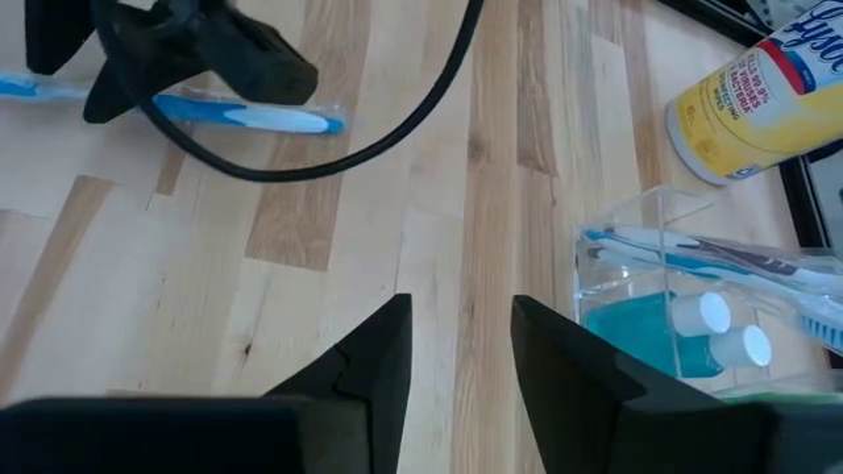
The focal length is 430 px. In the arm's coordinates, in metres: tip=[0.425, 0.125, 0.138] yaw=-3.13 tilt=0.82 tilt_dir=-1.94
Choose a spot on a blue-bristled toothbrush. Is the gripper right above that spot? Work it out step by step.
Blue-bristled toothbrush: pixel (21, 87)
Where the gripper would land: (341, 364)
Gap right in the picture ~ -0.175 m
Gap up in the picture ~ 0.126 m
Picture right, in the arm's axes = (cos(yaw), sin(yaw)) = (cos(-3.13), sin(-3.13)) = (-1.000, -0.012)
Picture up, in the arm's axes = (-sin(yaw), cos(yaw)) = (0.012, -1.000)
Move = gap right * picture right + gap up * picture up = -0.175 * (-1.000, -0.012) + 0.126 * (0.012, -1.000) = (0.177, -0.124) m
New position = tip + move = (0.425, 0.125) + (0.177, -0.124) = (0.602, 0.001) m
Distance to move = sqrt(0.177**2 + (-0.124)**2) = 0.216 m
Lined up (within 0.02 m)? 0.216 >= 0.02, so no
